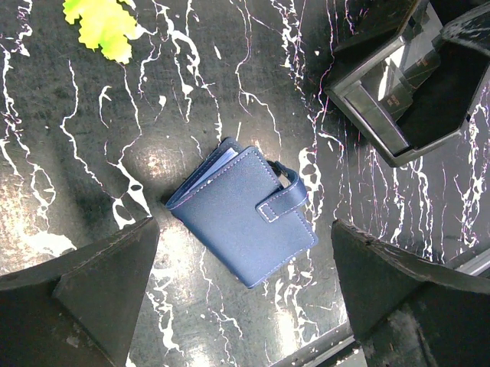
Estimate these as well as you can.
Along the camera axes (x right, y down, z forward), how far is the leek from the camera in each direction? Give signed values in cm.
(-9.2, -10.3, 19.2)
